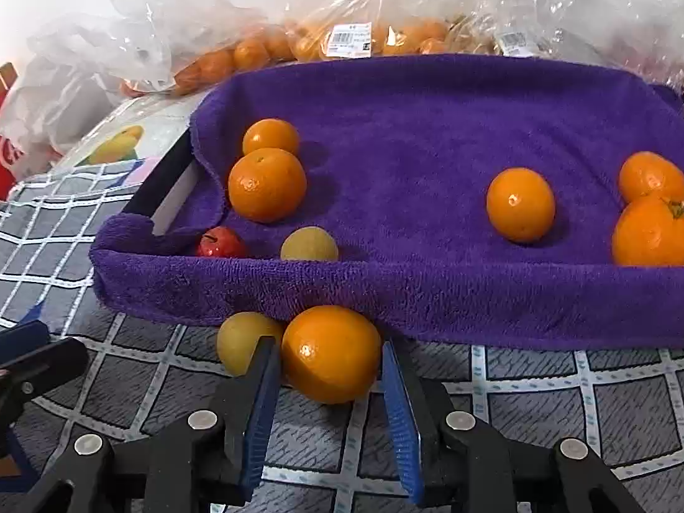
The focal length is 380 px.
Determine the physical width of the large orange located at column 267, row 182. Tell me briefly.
Probably around 1.6 in.
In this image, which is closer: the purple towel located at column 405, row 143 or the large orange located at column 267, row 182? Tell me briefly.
Looks like the large orange.
